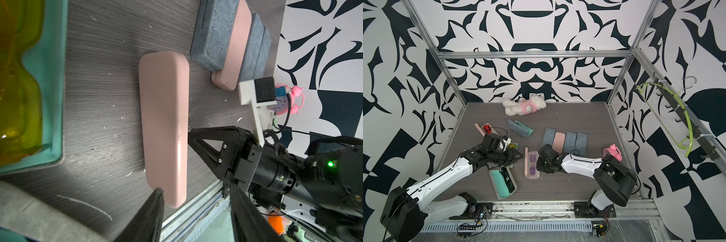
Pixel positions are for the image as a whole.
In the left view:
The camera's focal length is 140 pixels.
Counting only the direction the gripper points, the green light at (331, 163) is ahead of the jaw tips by four centimetres.
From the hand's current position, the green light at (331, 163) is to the right.
